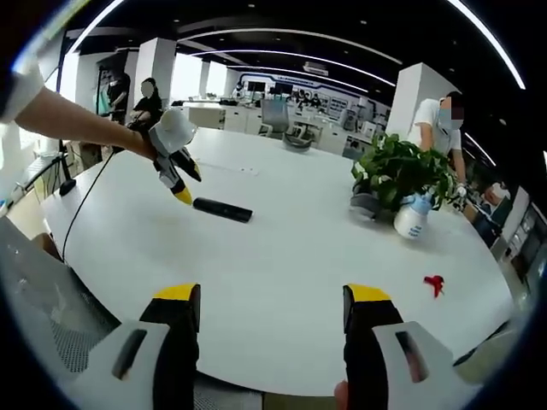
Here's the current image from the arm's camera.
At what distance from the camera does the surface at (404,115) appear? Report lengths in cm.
From where the picture was taken, the surface at (404,115) is about 170.1 centimetres away.
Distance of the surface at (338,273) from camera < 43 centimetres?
yes
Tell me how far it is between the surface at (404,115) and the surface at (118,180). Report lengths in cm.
Straight-line distance, the surface at (404,115) to the surface at (118,180): 285.4 centimetres.
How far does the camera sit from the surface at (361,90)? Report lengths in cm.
The camera is separated from the surface at (361,90) by 363.2 centimetres.
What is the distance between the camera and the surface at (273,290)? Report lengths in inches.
The distance between the lens and the surface at (273,290) is 11.1 inches.
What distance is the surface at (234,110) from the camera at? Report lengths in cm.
The estimated depth of the surface at (234,110) from the camera is 233.3 centimetres.
